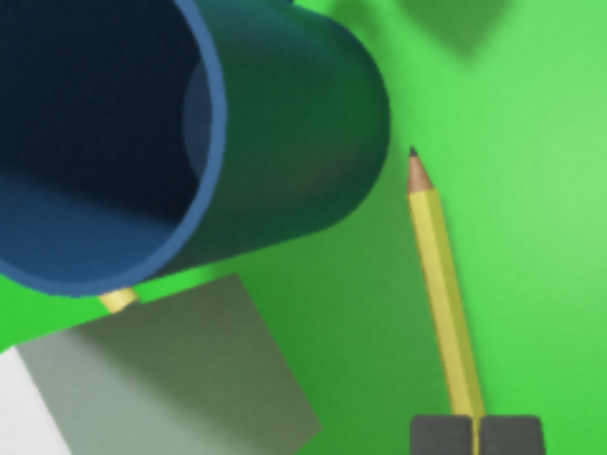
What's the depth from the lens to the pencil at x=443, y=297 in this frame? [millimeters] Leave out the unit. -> 225
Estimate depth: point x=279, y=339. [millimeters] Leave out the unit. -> 261
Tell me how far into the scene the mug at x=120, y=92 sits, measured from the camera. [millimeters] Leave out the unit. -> 232
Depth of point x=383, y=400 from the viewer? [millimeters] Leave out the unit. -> 247
